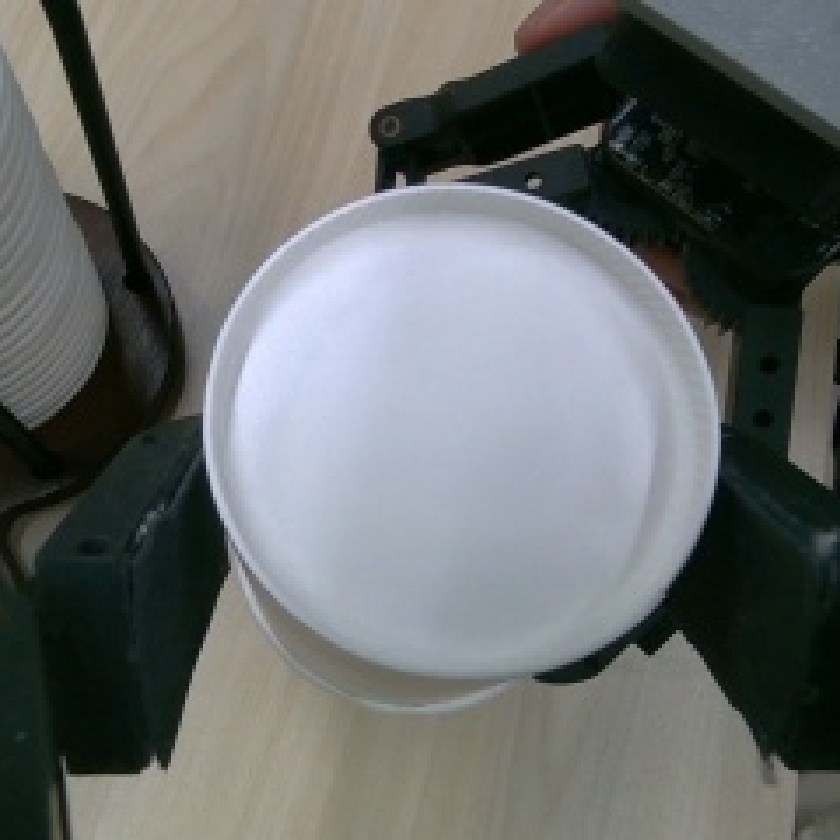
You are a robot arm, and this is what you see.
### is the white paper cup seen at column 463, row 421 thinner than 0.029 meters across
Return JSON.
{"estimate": false}

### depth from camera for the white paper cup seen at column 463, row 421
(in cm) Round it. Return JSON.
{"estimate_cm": 8}

